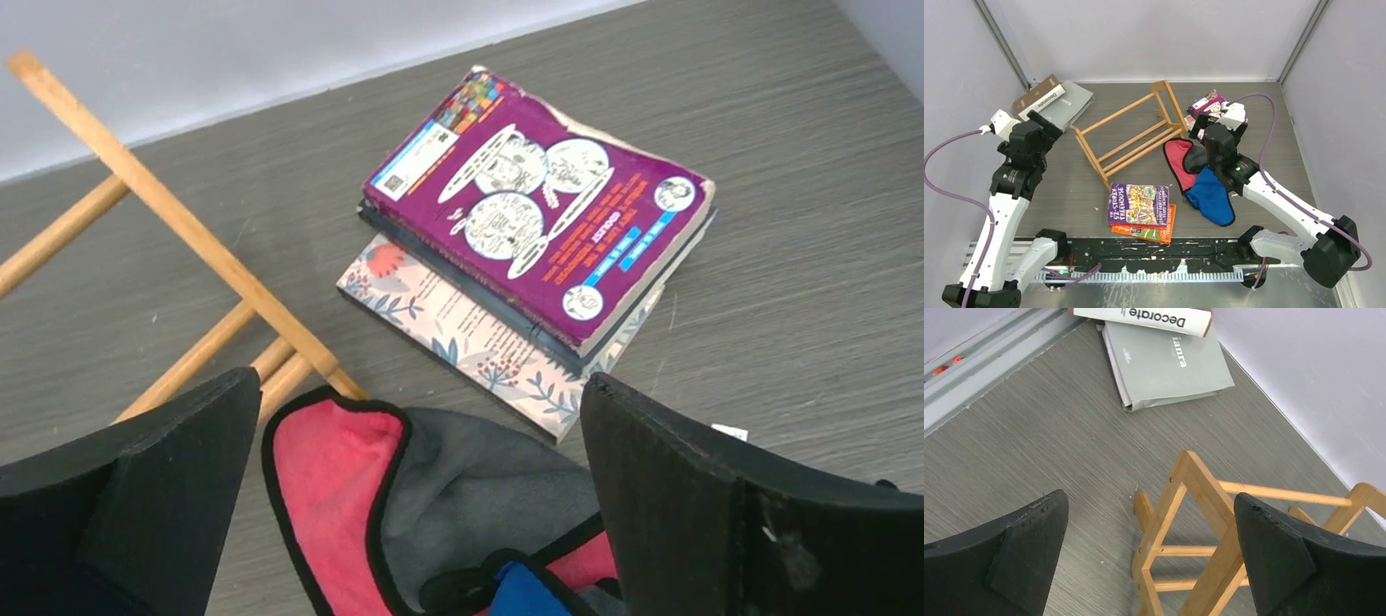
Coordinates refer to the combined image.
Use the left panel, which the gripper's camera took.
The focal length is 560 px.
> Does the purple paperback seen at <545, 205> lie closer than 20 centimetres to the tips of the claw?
No.
